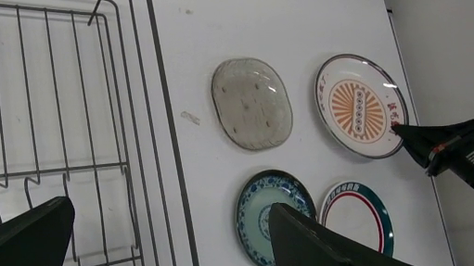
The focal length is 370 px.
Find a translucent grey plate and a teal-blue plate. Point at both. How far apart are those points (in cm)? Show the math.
Translucent grey plate: pixel (250, 98), depth ≈ 56.7 cm
Teal-blue plate: pixel (271, 186), depth ≈ 54.3 cm
Gap across the image ≈ 13.8 cm
Depth gap = 56.7 − 54.3 = 2.4 cm
Total distance = √(gap across the image² + depth gap²) = √(13.8² + 2.4²) = 14.0 cm
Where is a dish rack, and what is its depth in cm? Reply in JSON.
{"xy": [30, 97], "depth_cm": 41.5}
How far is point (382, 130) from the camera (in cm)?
68.1
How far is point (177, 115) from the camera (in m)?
0.500
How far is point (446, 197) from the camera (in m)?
0.790
